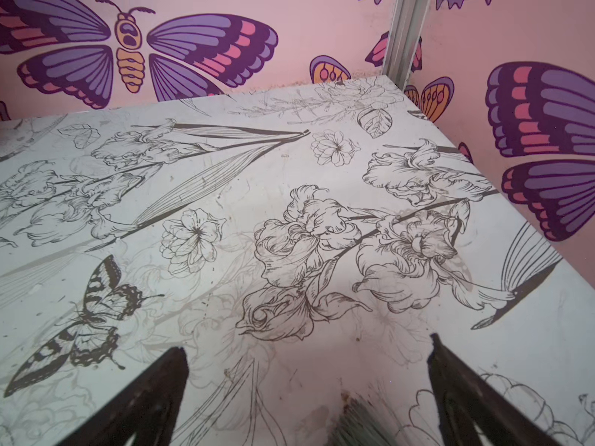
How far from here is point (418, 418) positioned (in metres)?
0.14

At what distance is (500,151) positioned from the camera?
281mm

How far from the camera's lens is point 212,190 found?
0.835ft

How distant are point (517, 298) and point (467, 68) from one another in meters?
0.27

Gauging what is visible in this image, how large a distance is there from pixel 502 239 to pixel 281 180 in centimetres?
20.7

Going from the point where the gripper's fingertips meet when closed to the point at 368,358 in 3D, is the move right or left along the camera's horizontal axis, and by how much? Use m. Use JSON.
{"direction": "right", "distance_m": 0.042}

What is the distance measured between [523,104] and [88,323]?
1.394ft

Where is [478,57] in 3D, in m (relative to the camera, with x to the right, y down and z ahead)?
(0.215, -0.184, 0.287)

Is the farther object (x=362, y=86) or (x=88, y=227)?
(x=362, y=86)

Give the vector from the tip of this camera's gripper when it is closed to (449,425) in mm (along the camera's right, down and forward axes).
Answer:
(47, 14, -14)

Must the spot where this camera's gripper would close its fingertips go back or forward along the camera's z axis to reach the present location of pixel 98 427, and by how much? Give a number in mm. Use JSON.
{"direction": "back", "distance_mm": 32}

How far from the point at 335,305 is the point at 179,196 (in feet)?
0.58

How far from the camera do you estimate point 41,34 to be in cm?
31.2

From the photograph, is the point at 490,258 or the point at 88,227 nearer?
the point at 490,258

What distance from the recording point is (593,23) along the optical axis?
0.616ft

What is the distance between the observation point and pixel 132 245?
0.22 meters

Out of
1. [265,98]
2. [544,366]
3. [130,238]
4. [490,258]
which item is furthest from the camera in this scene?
[265,98]

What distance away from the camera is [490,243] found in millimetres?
207

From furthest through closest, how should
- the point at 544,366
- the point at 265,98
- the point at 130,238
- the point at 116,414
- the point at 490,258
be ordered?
the point at 265,98
the point at 130,238
the point at 490,258
the point at 544,366
the point at 116,414

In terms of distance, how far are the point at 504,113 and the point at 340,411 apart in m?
0.32

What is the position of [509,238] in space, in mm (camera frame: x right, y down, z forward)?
(183, 12, 210)

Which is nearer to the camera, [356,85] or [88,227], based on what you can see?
[88,227]

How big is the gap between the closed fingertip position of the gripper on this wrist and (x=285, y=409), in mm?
73

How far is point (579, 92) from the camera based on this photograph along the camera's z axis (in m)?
0.20

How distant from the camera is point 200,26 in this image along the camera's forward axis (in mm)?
339

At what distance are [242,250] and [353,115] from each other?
0.23 m

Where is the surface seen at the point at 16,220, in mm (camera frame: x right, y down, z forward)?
(-255, -3, 237)
